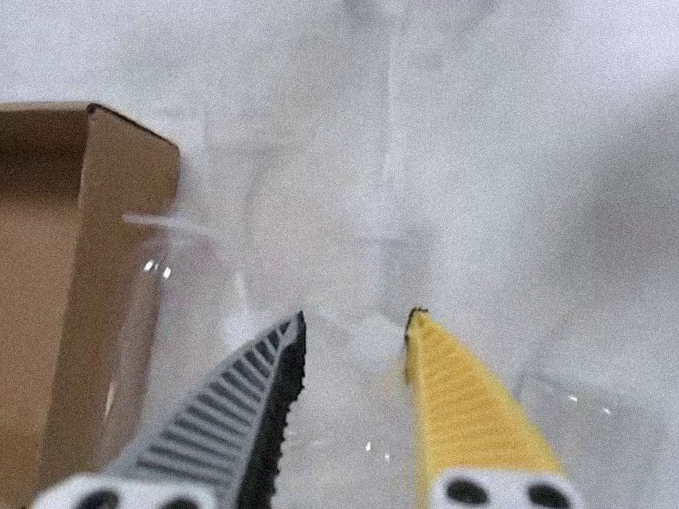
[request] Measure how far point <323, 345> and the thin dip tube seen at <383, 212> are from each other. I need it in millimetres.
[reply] roughly 61 millimeters
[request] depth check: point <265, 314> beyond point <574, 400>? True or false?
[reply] True
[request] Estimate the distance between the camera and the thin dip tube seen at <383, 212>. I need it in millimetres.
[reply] Around 195 millimeters.
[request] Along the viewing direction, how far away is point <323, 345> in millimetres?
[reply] Roughly 200 millimeters.
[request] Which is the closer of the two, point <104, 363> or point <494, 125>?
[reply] It's point <494, 125>.
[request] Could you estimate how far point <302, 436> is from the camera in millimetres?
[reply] Close to 198 millimeters.
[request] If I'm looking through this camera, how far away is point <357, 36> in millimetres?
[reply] It's 204 millimeters away.
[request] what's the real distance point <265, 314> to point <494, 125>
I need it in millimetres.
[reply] About 122 millimeters apart.
